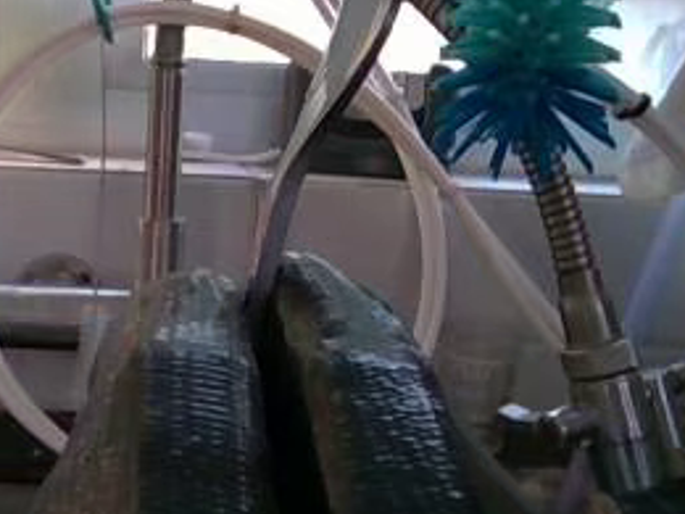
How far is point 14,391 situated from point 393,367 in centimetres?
40.3

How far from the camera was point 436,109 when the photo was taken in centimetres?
35.7

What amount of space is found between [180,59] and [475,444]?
421 mm

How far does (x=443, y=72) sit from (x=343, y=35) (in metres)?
0.286

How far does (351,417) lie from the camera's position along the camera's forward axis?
7.0 centimetres

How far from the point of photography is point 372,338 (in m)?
0.080

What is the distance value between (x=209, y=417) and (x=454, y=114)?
292 mm

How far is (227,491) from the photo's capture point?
0.204ft

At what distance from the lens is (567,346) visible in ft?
1.273

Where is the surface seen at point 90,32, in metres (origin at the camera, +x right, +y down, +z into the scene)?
(-0.113, -0.101, 0.454)

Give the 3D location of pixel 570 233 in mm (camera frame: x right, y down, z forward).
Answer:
(77, -8, 381)

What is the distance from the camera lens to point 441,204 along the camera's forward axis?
53.1cm

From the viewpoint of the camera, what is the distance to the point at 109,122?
516 millimetres

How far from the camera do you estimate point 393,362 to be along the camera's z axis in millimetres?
77

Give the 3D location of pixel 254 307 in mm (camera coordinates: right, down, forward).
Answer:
(-8, 4, 91)

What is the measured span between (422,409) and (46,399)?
16.93 inches

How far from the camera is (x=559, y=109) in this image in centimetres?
35.5

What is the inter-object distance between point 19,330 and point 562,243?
240mm
